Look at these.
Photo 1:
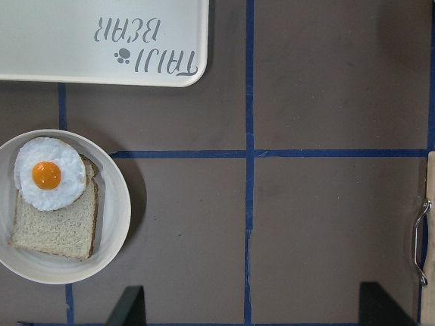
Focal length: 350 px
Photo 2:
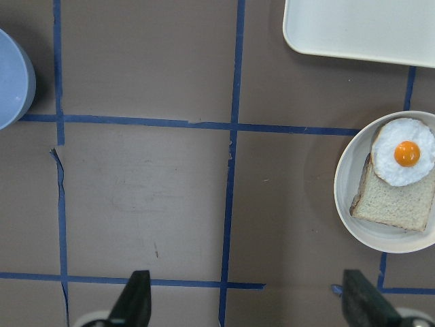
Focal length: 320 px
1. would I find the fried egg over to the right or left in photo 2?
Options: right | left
right
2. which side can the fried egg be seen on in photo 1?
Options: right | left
left
